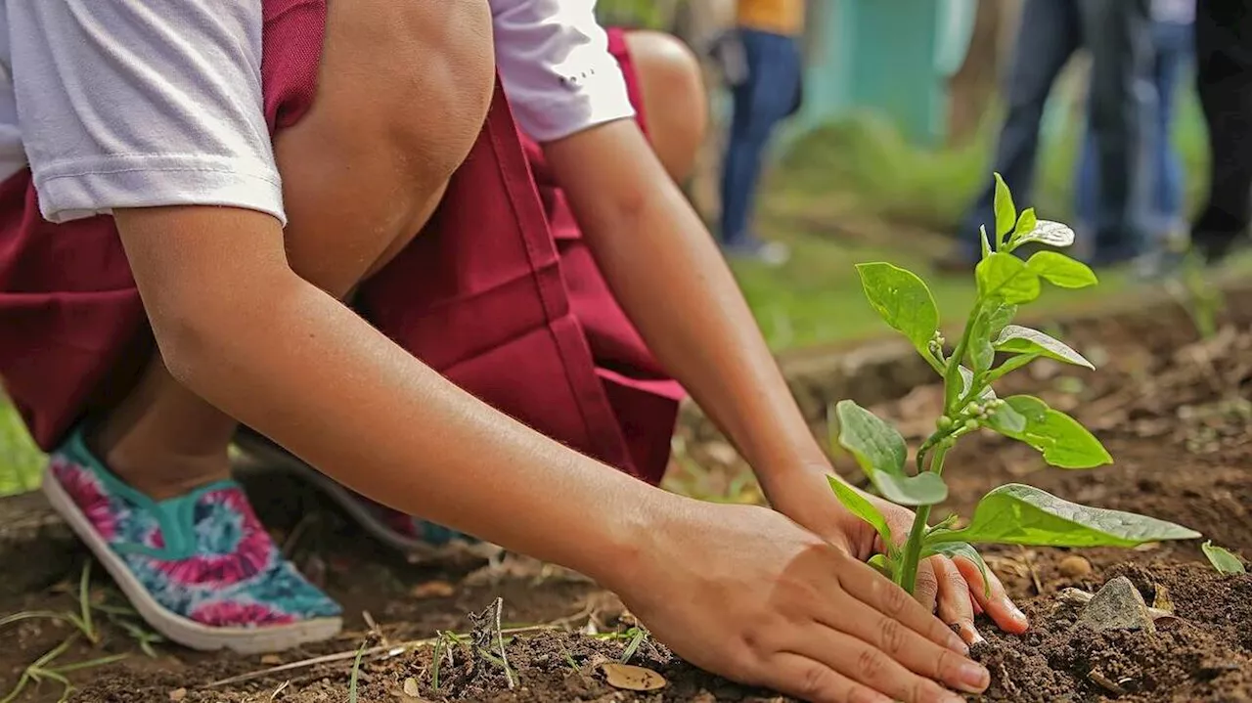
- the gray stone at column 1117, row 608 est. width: 3 centimetres
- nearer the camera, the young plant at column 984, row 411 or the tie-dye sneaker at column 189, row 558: the young plant
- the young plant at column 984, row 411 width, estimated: 19 centimetres
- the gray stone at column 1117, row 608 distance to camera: 101 centimetres
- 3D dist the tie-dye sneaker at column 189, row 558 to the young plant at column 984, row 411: 57 centimetres
